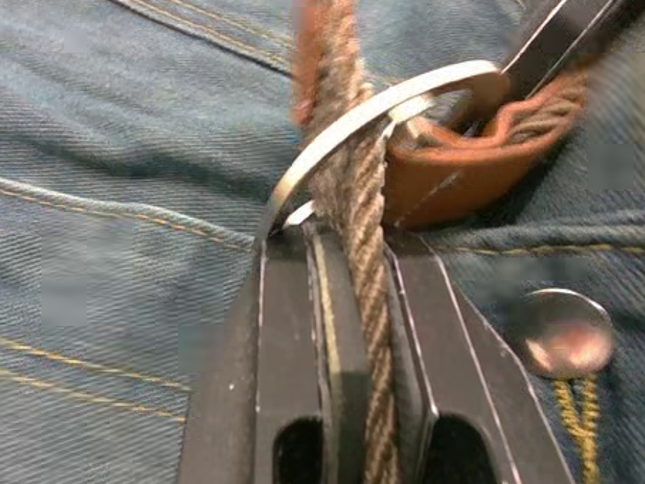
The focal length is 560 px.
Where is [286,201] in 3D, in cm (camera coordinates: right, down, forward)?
(-0.5, -0.6, 8.0)

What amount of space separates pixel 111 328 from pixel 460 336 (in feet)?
0.258

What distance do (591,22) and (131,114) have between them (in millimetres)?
108

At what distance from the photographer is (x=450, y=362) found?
62mm

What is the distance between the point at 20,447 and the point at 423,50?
0.465 feet

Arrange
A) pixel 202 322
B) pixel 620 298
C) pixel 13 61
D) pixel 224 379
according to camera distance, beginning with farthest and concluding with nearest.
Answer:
pixel 13 61
pixel 202 322
pixel 620 298
pixel 224 379

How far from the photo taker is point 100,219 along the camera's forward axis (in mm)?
127

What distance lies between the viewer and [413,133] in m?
0.080

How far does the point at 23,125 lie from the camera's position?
13.9cm

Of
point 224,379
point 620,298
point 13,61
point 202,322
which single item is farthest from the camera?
point 13,61

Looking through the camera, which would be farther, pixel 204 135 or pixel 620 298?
pixel 204 135

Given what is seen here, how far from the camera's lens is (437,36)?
16.6 centimetres

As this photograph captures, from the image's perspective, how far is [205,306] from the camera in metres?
0.119

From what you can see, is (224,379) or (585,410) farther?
(585,410)

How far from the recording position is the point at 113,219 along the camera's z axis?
5.01 inches

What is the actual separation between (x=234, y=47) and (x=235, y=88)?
0.057 ft

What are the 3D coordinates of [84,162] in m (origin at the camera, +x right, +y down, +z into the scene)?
(-0.058, -0.019, 0.135)

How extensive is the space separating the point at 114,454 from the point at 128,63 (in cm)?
10.5

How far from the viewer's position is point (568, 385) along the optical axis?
0.086 meters

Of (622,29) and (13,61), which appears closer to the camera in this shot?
(622,29)

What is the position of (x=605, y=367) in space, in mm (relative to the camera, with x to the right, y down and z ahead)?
(42, 19, 84)

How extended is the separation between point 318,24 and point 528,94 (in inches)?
1.47

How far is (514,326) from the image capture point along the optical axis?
9.0 cm
